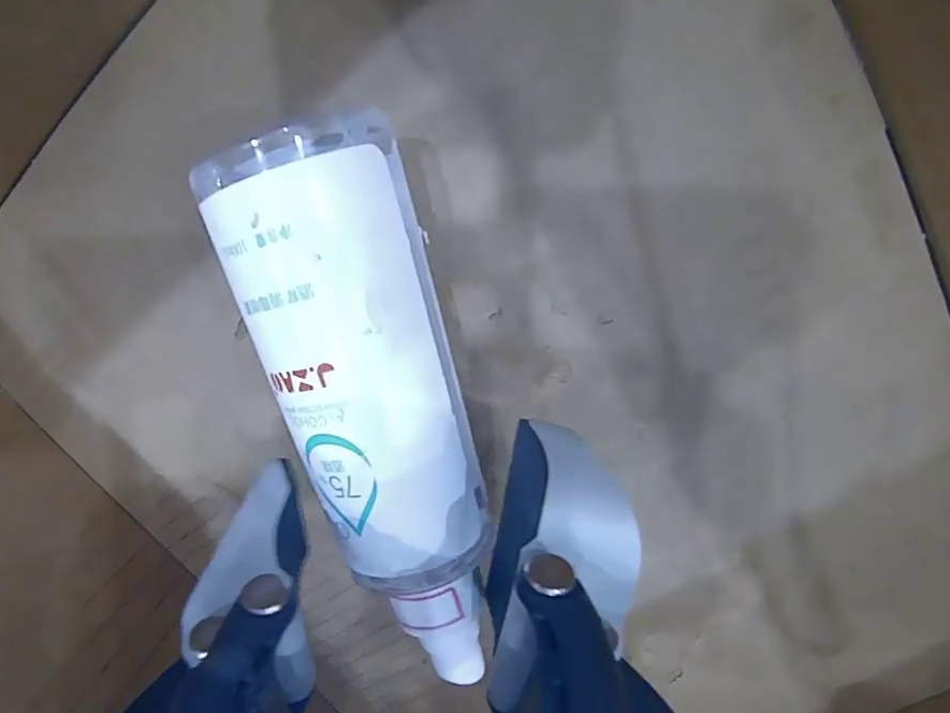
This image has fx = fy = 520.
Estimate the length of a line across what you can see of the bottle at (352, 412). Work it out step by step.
Actual size ≈ 3.6 cm
Endpoints: (290, 434), (457, 377)
Size in pixels = sqrt((457 - 290)^2 + (434 - 377)^2) = 176 px
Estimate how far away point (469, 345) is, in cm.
13.1
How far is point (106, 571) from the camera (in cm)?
14.8
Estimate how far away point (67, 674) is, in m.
0.126
